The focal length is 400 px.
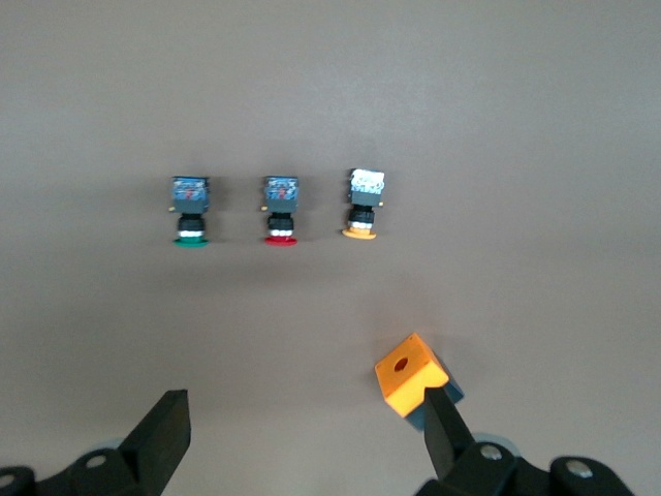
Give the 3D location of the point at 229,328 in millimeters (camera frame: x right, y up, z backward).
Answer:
(-130, -99, -504)

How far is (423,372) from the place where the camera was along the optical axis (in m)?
0.45

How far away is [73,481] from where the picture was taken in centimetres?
9.7

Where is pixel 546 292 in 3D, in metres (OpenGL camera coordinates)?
(0.280, -0.057, -0.520)

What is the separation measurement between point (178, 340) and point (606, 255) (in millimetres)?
560

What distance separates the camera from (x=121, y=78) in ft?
1.39

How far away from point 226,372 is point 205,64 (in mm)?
370

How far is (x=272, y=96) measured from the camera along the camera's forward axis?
0.44 m

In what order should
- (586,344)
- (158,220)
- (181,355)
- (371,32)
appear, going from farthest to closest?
(586,344) → (181,355) → (158,220) → (371,32)

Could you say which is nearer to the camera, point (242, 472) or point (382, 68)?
point (382, 68)

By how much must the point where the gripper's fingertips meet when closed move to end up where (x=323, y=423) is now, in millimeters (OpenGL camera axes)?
(-2, -179, -385)

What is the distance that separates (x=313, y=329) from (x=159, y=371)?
20.6 cm

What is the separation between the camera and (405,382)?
458 mm

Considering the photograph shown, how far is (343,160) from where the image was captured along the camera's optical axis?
18.19 inches

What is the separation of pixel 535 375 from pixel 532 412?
60mm

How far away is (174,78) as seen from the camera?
1.401 ft

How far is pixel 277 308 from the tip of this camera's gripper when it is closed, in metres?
0.34

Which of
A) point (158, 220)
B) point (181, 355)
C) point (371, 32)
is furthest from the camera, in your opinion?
point (181, 355)

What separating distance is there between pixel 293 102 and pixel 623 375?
0.58 metres

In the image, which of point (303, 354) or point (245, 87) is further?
point (303, 354)

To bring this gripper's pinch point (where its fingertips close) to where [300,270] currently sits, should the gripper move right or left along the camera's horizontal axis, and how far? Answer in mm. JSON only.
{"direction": "left", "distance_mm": 30}

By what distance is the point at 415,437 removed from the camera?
564 mm

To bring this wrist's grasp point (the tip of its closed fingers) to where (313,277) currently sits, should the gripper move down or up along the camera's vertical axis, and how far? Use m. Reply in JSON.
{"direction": "up", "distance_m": 0.025}

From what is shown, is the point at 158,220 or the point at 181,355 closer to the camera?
the point at 158,220

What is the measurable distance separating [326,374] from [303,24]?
0.42 m

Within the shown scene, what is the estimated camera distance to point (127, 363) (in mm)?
507

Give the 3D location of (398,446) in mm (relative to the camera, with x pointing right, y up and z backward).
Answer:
(93, -281, -566)
